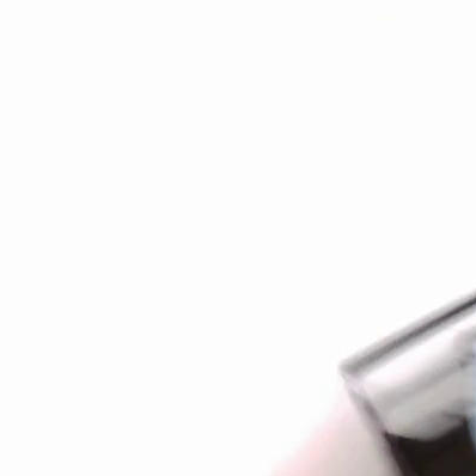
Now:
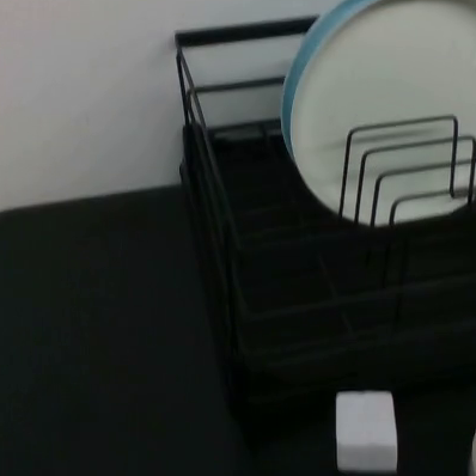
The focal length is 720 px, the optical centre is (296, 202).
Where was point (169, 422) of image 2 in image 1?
out of view
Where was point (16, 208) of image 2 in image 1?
out of view
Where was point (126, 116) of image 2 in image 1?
[318, 445]
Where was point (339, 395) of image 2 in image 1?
out of view
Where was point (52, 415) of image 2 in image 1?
out of view
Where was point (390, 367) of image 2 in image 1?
out of view
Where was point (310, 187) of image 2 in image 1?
out of view
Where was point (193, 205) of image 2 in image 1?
out of view
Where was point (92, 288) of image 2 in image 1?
out of view
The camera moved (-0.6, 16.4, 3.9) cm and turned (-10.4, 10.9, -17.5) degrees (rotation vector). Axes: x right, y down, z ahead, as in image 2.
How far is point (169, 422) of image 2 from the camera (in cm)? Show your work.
In image 1: out of view, so can't triangulate
Estimated depth ≈ 46.4 cm
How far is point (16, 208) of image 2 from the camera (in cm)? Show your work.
In image 1: out of view, so can't triangulate
Estimated depth ≈ 67.6 cm
